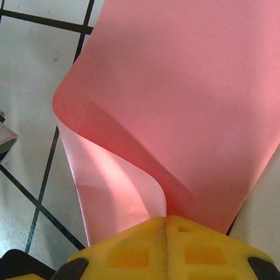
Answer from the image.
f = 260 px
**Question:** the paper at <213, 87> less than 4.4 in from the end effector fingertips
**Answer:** Yes.

